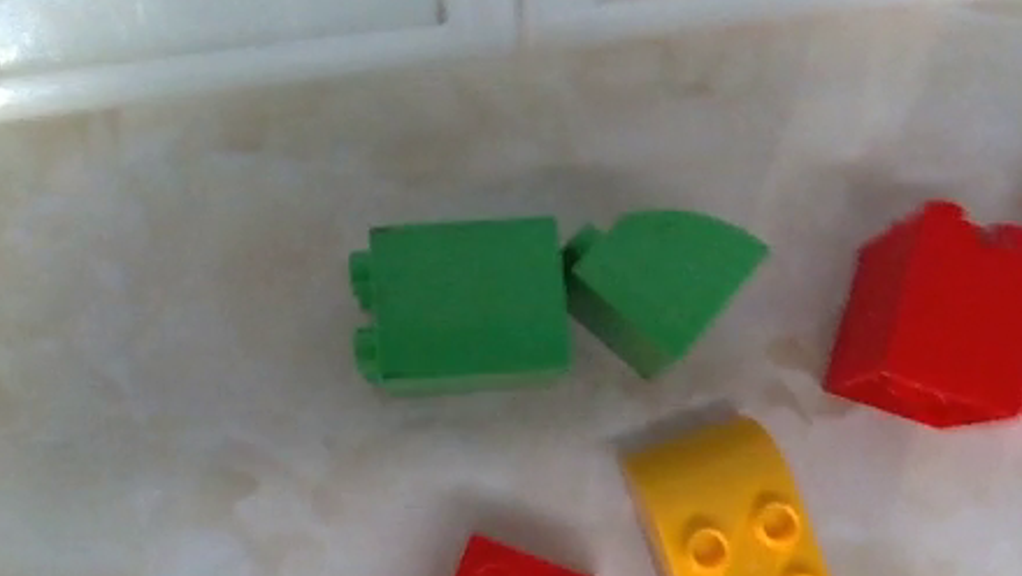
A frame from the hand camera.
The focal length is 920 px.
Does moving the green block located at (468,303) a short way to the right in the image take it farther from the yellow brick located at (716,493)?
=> no
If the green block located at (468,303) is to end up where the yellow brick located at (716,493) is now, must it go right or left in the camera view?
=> right
